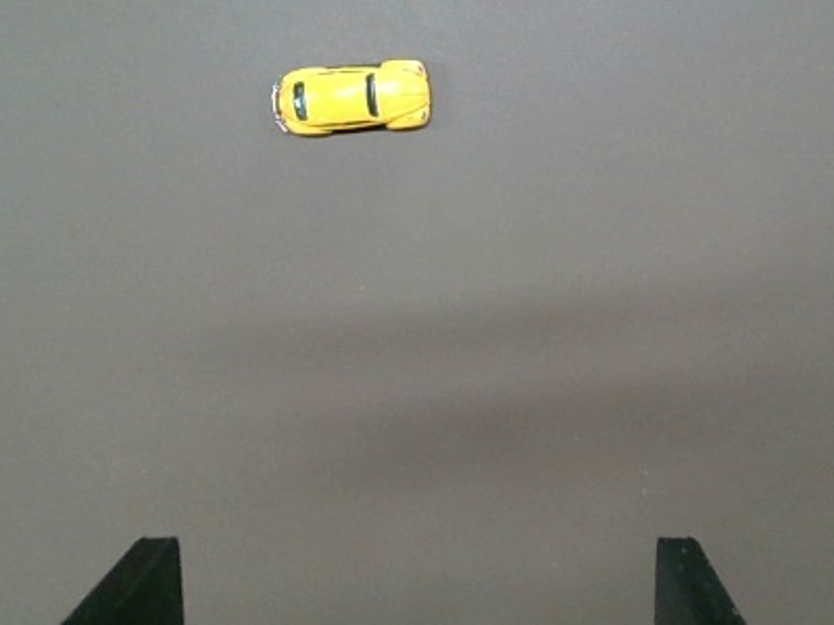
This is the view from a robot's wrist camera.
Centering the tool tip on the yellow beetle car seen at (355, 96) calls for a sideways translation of 6.9 centimetres to the left.
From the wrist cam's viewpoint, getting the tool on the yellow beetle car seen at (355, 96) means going up.
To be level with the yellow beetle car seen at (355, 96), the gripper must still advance 39.6 centimetres.
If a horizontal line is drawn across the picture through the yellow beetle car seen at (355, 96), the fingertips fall below it.
